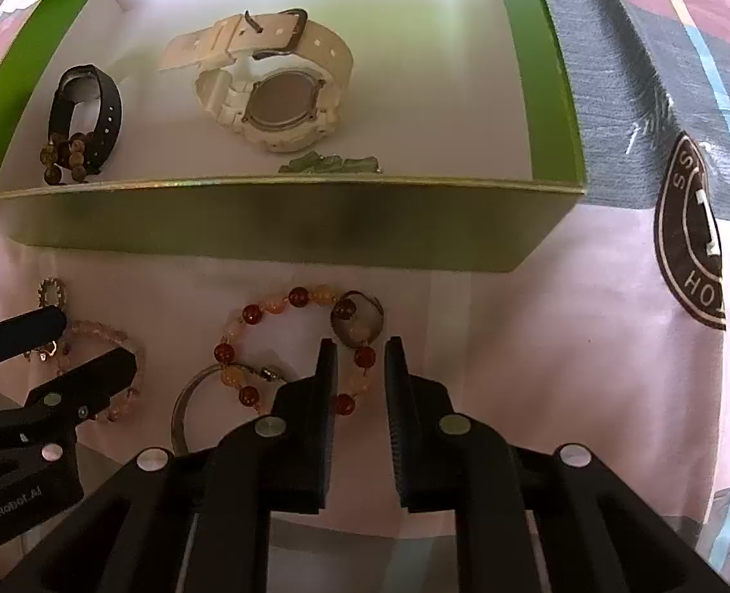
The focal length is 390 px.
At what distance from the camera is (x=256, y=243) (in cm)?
13.1

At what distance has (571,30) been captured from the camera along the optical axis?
16.0 centimetres

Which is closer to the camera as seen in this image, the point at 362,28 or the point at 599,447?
the point at 599,447

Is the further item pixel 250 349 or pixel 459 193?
pixel 250 349

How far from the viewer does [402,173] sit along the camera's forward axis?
0.15m

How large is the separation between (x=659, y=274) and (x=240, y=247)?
0.17m

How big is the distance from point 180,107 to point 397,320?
0.16 meters

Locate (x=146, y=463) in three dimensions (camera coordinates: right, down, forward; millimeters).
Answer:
(-44, 36, 67)

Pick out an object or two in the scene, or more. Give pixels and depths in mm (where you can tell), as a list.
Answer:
- black watch (86,115): 188 mm
- green box (267,224): 109 mm
- amber bead bracelet (293,345)
- white watch (274,89): 150 mm
- small silver ring (52,292)
- metal bangle (191,402)

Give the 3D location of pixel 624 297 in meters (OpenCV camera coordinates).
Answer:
(0.105, 0.003, 0.135)

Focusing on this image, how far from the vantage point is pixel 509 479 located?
0.07 metres

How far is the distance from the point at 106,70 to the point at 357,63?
0.599 feet

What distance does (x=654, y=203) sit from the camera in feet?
0.45

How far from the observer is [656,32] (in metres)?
0.15

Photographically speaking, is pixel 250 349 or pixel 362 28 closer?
pixel 250 349

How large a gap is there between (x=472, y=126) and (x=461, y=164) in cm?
2.0

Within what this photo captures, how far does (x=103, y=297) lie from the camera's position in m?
0.16

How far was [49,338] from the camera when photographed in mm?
149
